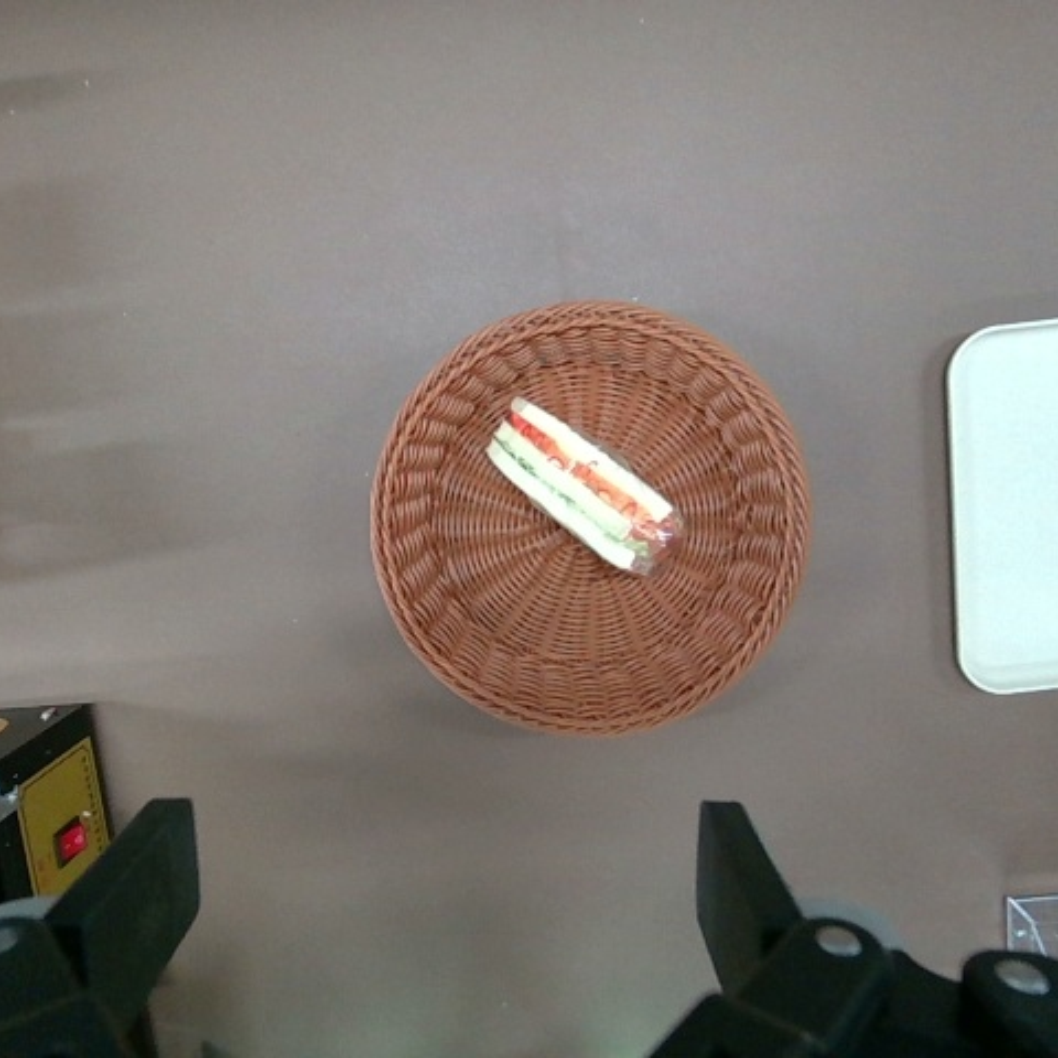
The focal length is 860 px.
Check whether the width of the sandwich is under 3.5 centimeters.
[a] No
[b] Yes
a
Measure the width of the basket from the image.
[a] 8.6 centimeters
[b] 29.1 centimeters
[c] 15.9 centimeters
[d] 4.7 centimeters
b
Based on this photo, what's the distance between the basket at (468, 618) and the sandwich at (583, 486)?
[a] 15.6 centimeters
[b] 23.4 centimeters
a
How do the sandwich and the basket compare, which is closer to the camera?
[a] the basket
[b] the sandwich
b
